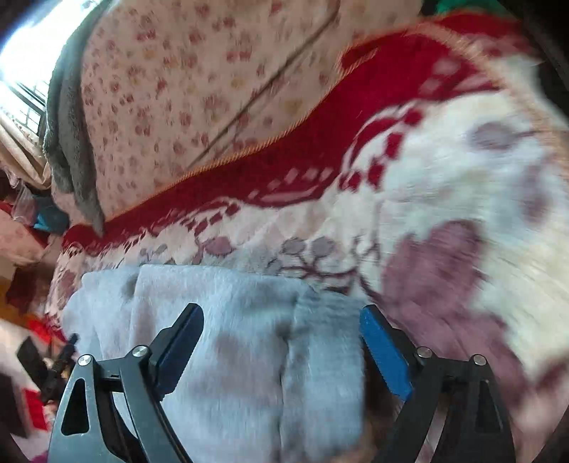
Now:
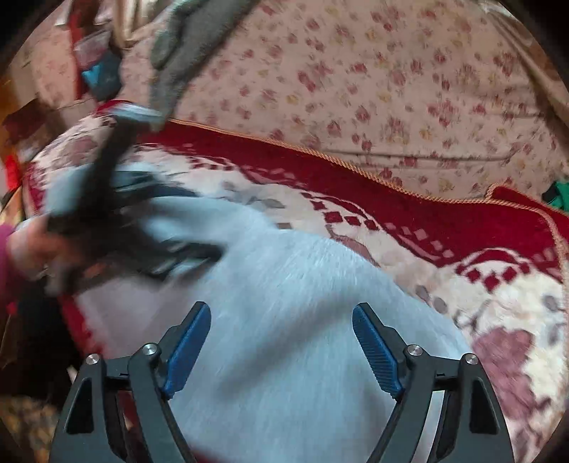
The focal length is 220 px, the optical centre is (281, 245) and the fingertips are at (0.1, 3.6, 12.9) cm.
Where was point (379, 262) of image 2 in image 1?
[236, 245]
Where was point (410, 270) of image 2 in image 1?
[274, 229]
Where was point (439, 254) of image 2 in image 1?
[315, 182]
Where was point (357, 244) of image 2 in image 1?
[217, 241]
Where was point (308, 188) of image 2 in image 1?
[186, 213]
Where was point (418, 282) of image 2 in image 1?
[286, 237]
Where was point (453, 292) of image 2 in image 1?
[342, 217]
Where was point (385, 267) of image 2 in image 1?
[241, 247]
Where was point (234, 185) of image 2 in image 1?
[146, 248]
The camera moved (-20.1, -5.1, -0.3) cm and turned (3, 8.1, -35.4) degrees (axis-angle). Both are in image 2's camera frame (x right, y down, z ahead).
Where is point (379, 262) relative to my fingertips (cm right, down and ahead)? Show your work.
Same point in image 1: (236, 245)
Lens distortion: small
Without the rotation = (236, 245) rotated by (-3, -8.1, 35.4) degrees = (210, 219)
Parallax in x = 210 - 379 = -169 px
Pixels from centre = 210 - 281 = -71 px
Depth = (focal length * move right - pixels from centre * move ahead) / parallax = (220 * (-20.1) - (-71) * (-0.3)) / (-169) = (-4422 - 21.3) / (-169) = -4443.3 / (-169) = 26.3 cm
Right of the camera ≈ 12.7 cm
Down from the camera ≈ 2.1 cm
Offset = (right, down, depth) - fingertips = (12.7, 2.1, 26.3) - (0.1, 3.6, 12.9) = (12.6, -1.5, 13.4) cm
Between the fingers? no
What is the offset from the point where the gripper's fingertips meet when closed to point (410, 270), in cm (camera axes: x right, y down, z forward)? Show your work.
Same point in image 1: (274, 229)
Lens distortion: too large to triangulate
Depth ≈ 25.2 cm
Right of the camera ≈ 17.0 cm
Down from the camera ≈ 3.2 cm
Offset = (right, down, depth) - fingertips = (17.0, 3.2, 25.2) - (0.1, 3.6, 12.9) = (16.9, -0.4, 12.3) cm
Between the fingers? no
